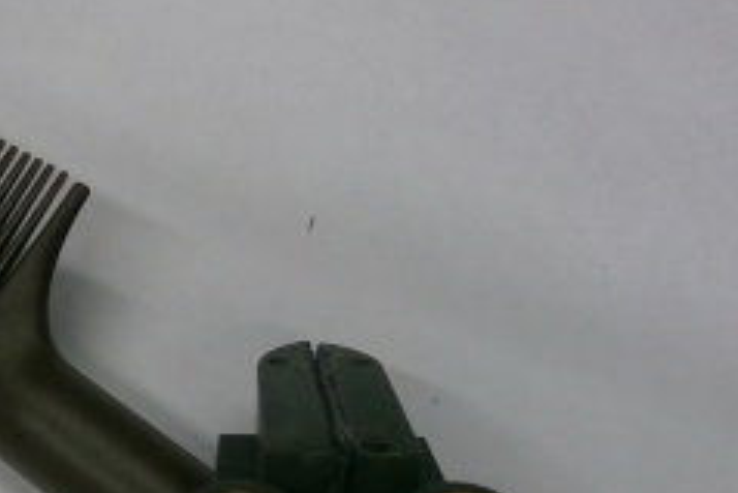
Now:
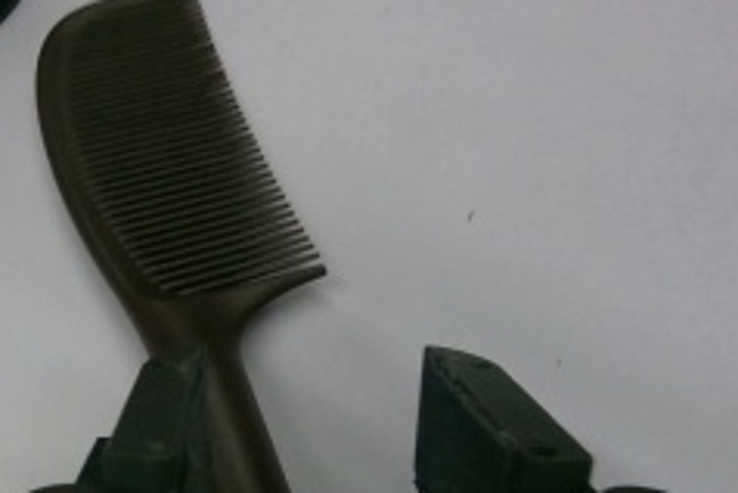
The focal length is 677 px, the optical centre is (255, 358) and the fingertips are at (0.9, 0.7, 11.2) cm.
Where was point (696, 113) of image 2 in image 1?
[566, 73]
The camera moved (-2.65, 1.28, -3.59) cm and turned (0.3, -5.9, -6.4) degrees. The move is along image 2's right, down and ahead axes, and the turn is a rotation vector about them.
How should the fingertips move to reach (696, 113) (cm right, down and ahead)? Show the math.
Same point in image 1: (566, 73)
Lens distortion: small, but the point shifts too little to triangulate reliably
Estimated depth ≈ 18.0 cm
Right of the camera = (x − centre x) × depth ÷ focal length = (696 − 255) × 18.0 ÷ 677 = 11.7 cm
Down from the camera = (y − centre y) × depth ÷ focal length = (113 − 358) × 18.0 ÷ 677 = -6.5 cm
Offset = (right, down, depth) − fingertips = (11.7, -6.5, 18.0) − (0.9, 0.7, 11.2) = (10.8, -7.2, 6.8) cm
Between the fingers? no
